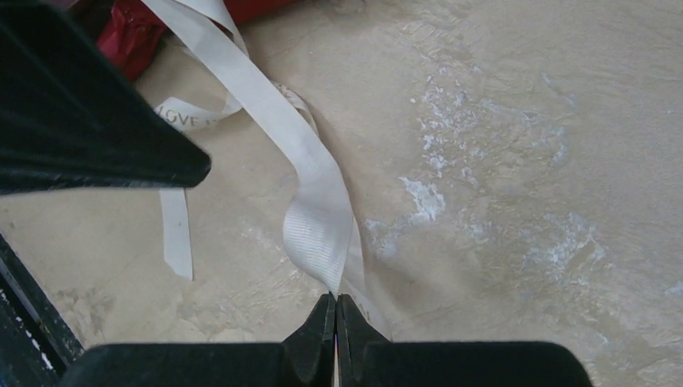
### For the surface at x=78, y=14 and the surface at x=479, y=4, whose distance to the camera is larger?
the surface at x=78, y=14

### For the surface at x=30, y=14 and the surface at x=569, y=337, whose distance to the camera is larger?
the surface at x=569, y=337

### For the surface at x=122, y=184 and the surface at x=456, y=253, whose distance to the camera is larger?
the surface at x=456, y=253

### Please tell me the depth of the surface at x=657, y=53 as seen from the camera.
20.3 cm

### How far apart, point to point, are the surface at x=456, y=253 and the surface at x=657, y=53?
14.7 cm

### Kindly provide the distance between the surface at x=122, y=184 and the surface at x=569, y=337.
22.6 cm

